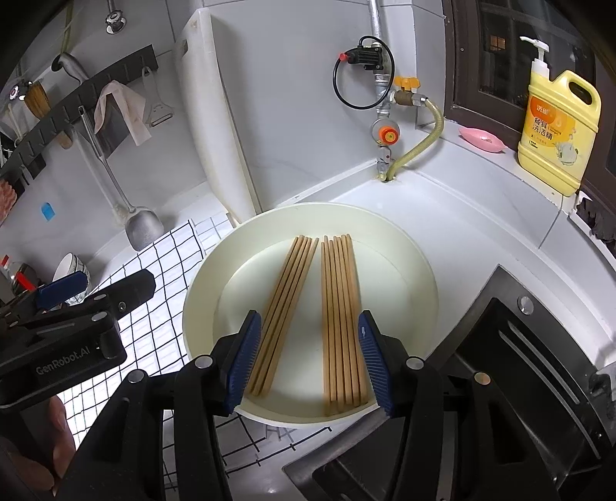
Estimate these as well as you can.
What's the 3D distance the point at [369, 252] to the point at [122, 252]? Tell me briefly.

~0.604 m

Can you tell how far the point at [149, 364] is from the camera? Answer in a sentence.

That's 0.284 m.

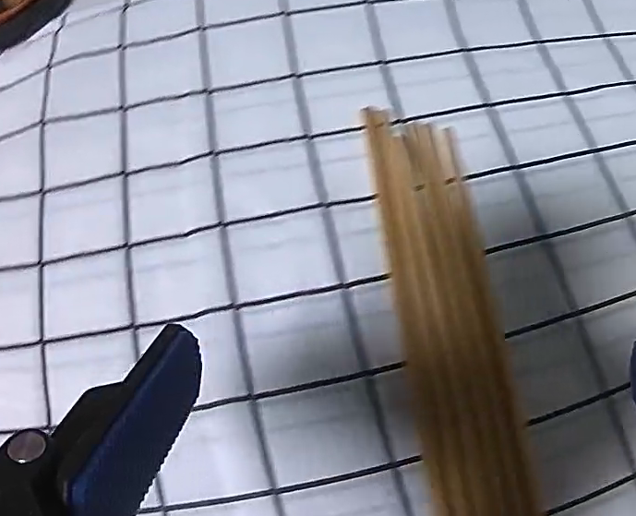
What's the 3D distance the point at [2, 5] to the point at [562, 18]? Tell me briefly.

~0.346 m

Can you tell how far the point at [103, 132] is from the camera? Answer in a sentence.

That's 0.276 m.

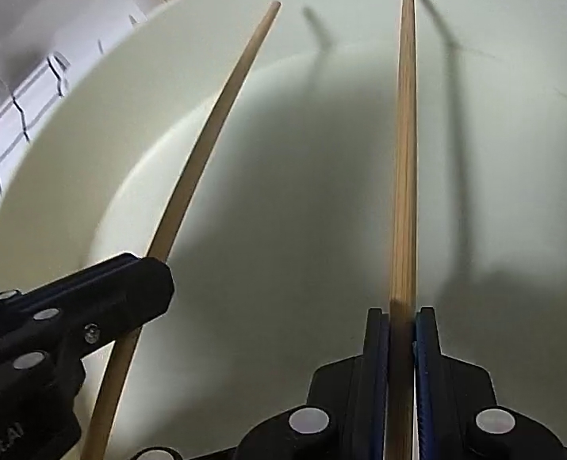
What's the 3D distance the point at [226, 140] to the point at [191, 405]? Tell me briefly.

~0.121 m

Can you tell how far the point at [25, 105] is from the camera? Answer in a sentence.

That's 0.372 m.

